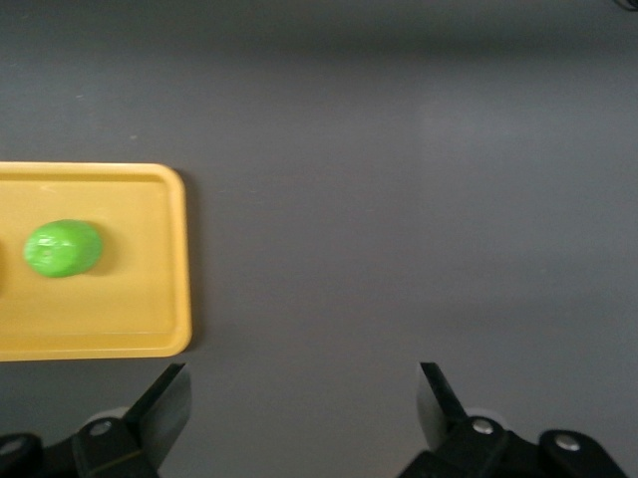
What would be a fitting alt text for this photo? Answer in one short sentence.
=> A robot gripper faces a grey surface with a green object on a yellow tray.
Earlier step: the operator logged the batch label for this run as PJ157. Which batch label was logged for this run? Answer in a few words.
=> Batch label PJ157
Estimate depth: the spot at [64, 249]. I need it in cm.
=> roughly 46.8cm
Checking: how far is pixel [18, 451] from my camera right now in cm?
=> roughly 9.5cm
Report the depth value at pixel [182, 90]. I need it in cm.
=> roughly 51.1cm
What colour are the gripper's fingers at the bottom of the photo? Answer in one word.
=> Black
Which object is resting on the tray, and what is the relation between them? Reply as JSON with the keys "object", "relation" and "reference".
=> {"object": "rounded shiny item", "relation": "on", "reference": "tray"}
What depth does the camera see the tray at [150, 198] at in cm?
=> roughly 52.9cm
